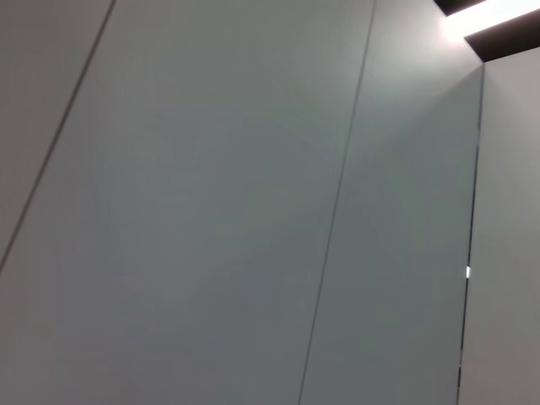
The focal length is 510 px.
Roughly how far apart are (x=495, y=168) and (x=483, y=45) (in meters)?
1.509

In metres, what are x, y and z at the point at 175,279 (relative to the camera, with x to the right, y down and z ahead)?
(-0.103, 0.088, 0.601)

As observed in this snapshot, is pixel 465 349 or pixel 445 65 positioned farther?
pixel 445 65

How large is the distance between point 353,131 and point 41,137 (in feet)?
1.728

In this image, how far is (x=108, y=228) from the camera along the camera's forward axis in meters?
0.540

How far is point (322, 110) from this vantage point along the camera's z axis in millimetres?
801

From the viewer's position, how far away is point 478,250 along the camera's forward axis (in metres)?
1.008

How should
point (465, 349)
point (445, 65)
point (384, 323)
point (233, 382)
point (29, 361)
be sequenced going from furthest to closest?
1. point (445, 65)
2. point (465, 349)
3. point (384, 323)
4. point (233, 382)
5. point (29, 361)

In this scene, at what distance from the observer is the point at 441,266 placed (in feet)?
3.202

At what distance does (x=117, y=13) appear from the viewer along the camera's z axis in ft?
1.837

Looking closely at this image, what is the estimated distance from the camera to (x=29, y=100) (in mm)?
478

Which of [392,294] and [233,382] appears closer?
[233,382]

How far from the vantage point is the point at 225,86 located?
0.660m

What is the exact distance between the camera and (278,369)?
2.260ft

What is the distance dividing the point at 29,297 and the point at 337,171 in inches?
19.64

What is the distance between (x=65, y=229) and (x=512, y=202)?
837 millimetres

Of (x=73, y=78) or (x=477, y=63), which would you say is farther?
(x=477, y=63)

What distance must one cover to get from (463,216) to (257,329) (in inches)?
22.79

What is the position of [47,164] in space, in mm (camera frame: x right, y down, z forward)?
(-202, -37, 484)

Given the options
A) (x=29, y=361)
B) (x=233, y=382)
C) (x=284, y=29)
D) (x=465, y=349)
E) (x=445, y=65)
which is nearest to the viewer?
(x=29, y=361)

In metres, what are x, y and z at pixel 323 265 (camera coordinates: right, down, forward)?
(0.089, 0.091, 0.773)

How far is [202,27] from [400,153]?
466 mm

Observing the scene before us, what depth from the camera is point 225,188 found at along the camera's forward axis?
664 mm
